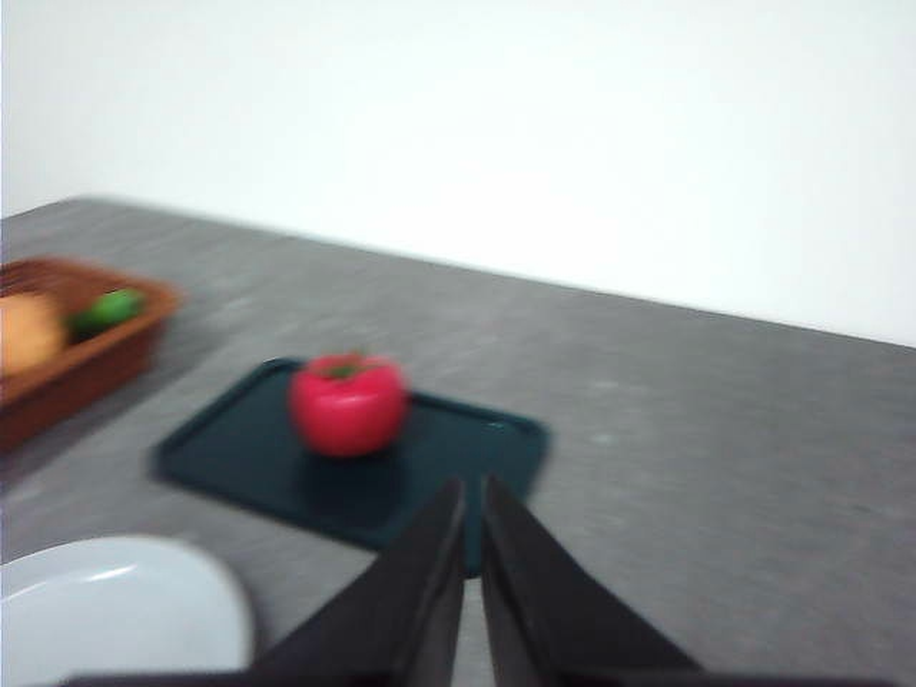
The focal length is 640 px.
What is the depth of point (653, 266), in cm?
72.3
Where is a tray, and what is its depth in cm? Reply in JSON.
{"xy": [458, 458], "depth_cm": 48.2}
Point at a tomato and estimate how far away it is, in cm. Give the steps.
Position in the image: (347, 404)
Opposite edges: (289, 405), (408, 405)
Size in the image = 408 − 289 = 119 px
True size ≈ 8.4 cm
Distance from the camera = focal length × true size ÷ size in the image = 640 × 8.4 ÷ 119 = 45.2 cm
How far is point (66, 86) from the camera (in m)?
0.895
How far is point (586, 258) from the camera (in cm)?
74.6
